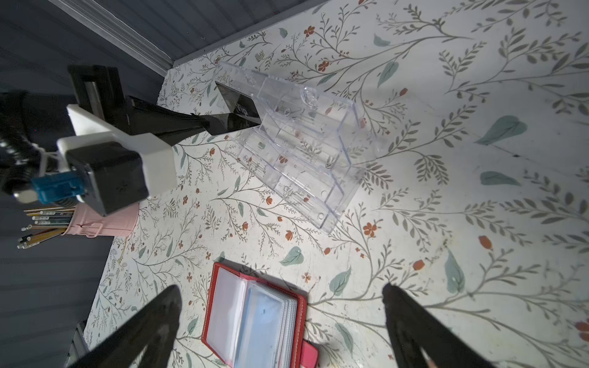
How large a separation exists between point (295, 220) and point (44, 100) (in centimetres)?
24.1

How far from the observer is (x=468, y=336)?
0.156 meters

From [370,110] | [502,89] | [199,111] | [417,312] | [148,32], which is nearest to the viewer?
[417,312]

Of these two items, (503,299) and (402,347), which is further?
(503,299)

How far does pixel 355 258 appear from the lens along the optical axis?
0.701 ft

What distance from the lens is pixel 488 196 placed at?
168mm

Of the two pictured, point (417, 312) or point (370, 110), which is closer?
point (417, 312)

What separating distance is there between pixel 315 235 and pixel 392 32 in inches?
9.65

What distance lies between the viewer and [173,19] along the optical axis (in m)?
0.484

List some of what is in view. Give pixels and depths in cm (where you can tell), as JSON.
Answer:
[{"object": "bluish credit card", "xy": [264, 321], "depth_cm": 24.0}, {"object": "clear acrylic organizer", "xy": [302, 143]}]

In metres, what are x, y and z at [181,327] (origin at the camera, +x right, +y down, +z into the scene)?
(-0.168, 0.220, 0.333)

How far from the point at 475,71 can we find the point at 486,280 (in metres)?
0.171

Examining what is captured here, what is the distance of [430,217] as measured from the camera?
0.186 metres

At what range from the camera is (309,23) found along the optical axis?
32.9 cm

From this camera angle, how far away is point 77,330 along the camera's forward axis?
54.7 centimetres

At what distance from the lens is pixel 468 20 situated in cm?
20.4

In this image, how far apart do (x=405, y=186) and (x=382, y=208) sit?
30 millimetres

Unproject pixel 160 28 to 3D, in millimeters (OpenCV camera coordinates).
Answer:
(-316, -362, 521)
